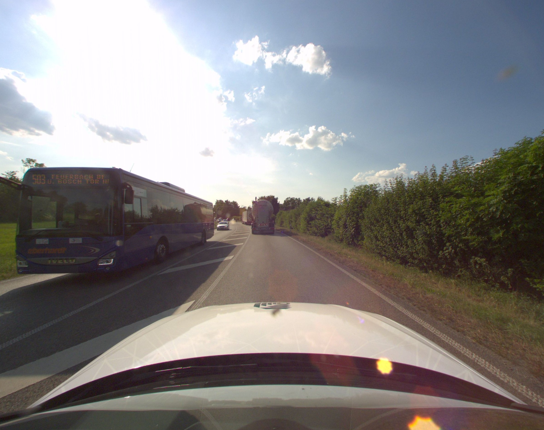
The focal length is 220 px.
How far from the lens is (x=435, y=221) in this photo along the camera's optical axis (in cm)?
639

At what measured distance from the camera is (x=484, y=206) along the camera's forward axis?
15.6 feet

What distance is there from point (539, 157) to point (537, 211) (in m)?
1.03

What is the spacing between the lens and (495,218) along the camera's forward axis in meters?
4.62

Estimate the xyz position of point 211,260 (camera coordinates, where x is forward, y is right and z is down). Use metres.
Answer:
(8.62, -2.40, 1.75)

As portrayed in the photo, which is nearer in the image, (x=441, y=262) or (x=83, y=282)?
(x=83, y=282)

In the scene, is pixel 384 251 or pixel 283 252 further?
pixel 283 252

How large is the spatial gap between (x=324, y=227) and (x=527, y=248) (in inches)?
570

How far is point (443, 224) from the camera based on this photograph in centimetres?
626

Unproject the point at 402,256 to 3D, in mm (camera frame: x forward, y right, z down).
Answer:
(7571, 4401, 1377)

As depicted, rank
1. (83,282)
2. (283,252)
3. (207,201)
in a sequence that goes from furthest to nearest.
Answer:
(207,201) → (283,252) → (83,282)

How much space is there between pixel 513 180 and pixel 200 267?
821 cm

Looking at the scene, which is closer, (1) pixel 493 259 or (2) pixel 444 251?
(1) pixel 493 259

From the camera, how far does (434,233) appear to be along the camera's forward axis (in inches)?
260

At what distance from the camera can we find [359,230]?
39.0 feet

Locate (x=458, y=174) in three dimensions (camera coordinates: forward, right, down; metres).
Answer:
(5.55, 4.59, -0.98)

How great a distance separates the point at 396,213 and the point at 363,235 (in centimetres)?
394

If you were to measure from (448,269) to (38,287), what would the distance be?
10.6 meters

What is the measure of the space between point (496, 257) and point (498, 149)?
3.26m

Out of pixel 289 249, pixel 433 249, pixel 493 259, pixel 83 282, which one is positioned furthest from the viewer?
pixel 289 249

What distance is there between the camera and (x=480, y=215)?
4958 millimetres

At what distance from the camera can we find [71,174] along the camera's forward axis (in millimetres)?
6604

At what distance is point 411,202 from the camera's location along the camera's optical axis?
7.43 m
